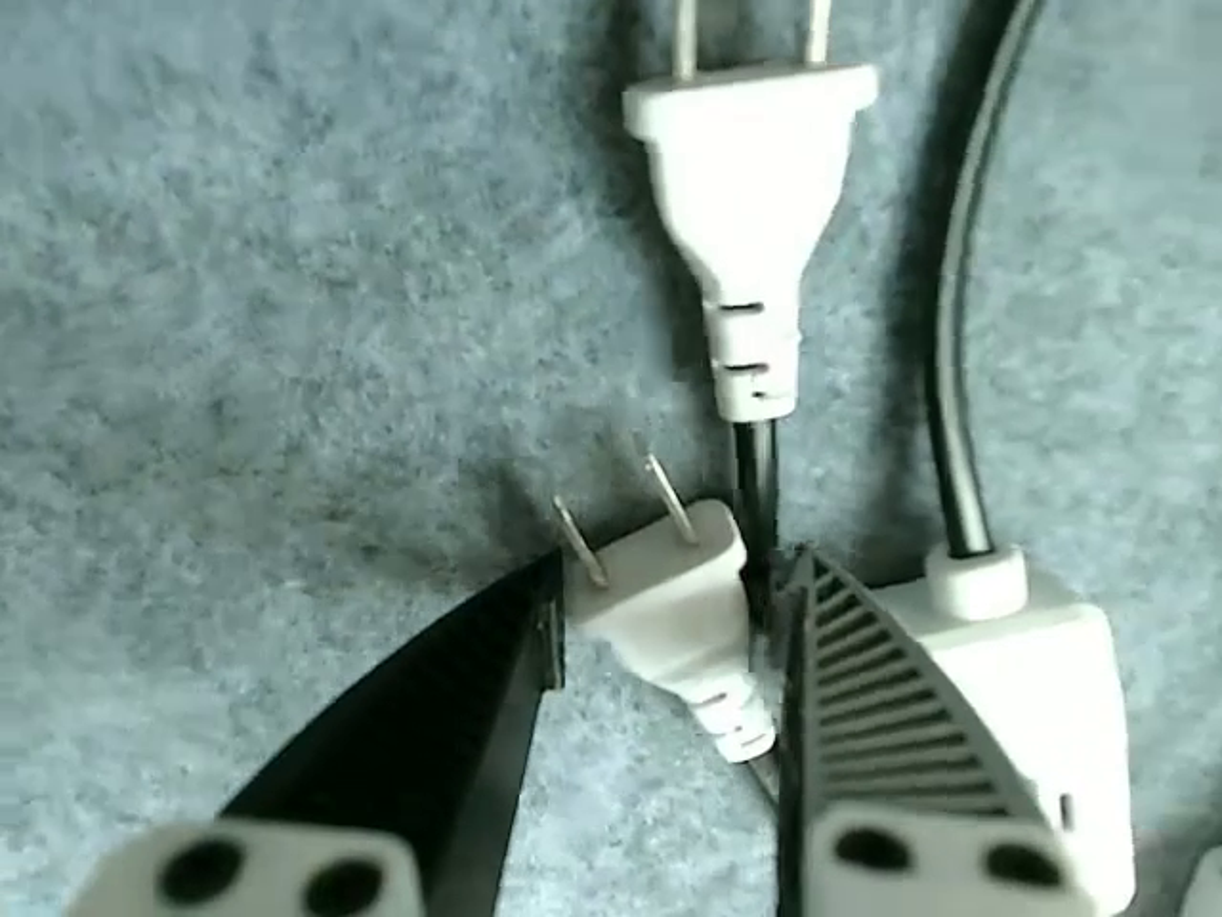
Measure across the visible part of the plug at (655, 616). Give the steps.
Physical span ≈ 2.2 cm
Endpoints: (580, 628), (745, 602)
Span in pixels = sqrt((745 - 580)^2 + (628 - 602)^2) = 167 px
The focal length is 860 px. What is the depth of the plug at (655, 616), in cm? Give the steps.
Depth = focal length * physical span / span in pixels = 860 * 2.2 / 167 = 11.3 cm
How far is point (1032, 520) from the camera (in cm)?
11.7
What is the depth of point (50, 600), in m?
0.119
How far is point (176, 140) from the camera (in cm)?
9.5
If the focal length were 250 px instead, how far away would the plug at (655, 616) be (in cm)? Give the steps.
Depth = focal length * physical span / span in pixels = 250 * 2.2 / 167 = 3.3 cm
